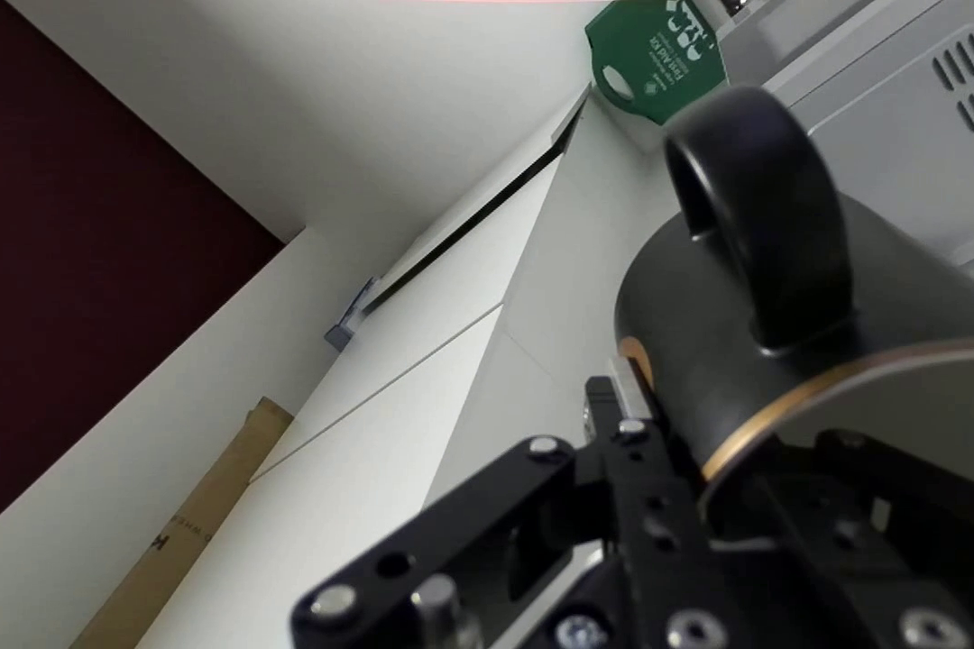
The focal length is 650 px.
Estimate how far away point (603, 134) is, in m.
1.321
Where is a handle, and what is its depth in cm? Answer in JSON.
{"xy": [747, 168], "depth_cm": 11.5}
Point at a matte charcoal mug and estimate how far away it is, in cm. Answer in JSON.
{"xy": [803, 330], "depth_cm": 11.9}
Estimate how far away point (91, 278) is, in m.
1.436
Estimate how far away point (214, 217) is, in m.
1.736
